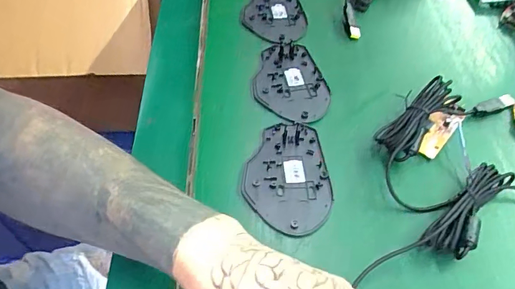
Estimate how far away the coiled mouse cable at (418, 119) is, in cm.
38.9
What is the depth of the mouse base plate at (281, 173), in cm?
36.2
